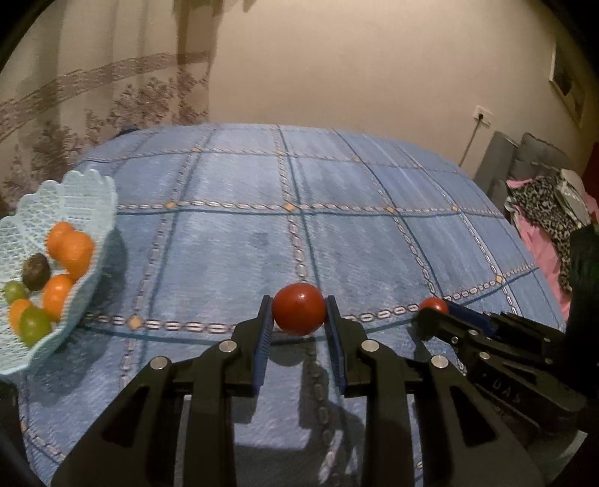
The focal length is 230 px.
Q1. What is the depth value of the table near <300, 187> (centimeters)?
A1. 26.9 centimeters

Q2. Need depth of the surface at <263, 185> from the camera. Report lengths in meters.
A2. 0.261 meters

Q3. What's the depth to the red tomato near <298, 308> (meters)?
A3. 0.107 meters

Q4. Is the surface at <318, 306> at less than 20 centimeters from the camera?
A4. yes

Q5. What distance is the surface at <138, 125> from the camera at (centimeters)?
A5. 44.1 centimeters

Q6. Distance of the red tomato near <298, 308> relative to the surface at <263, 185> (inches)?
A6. 7.4 inches

